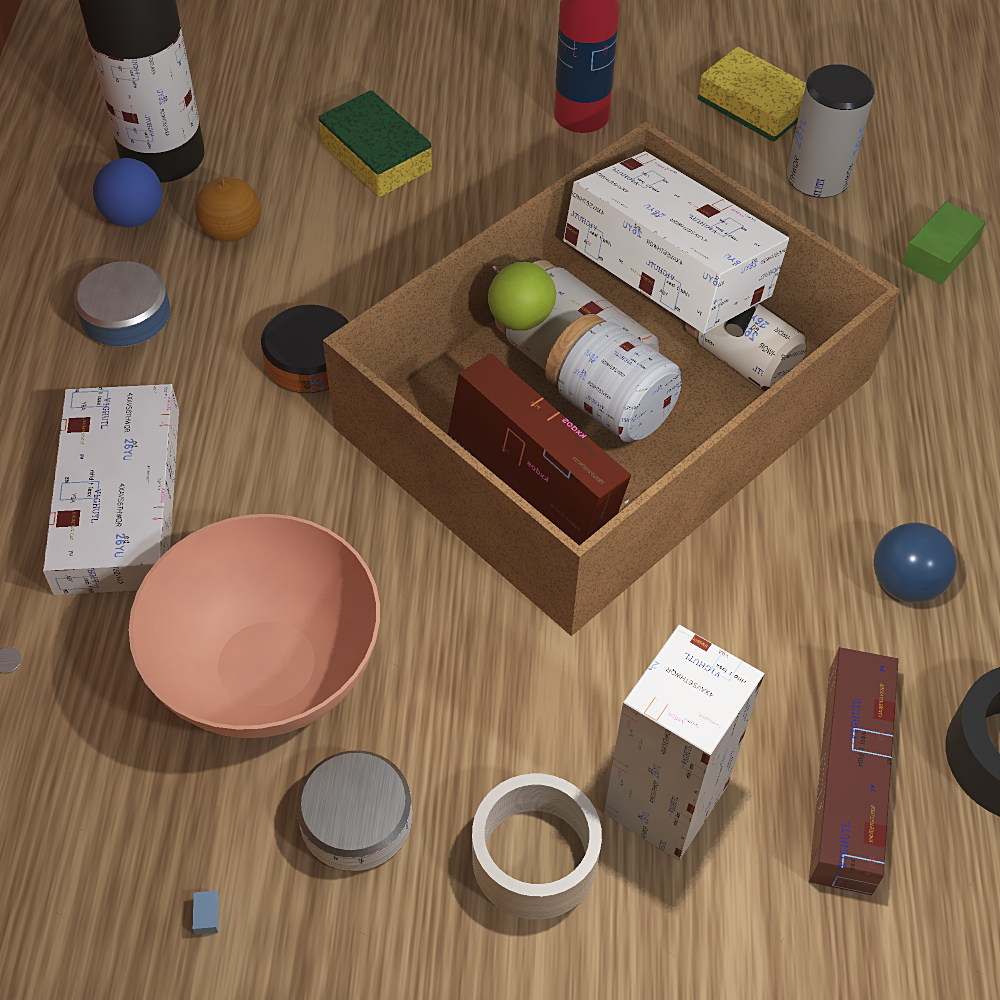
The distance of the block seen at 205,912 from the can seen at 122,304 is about 59 centimeters.
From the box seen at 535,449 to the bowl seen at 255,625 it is 27 centimeters.
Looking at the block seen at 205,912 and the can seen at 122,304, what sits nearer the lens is the block.
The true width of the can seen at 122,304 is 8 centimeters.
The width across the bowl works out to 19 centimeters.
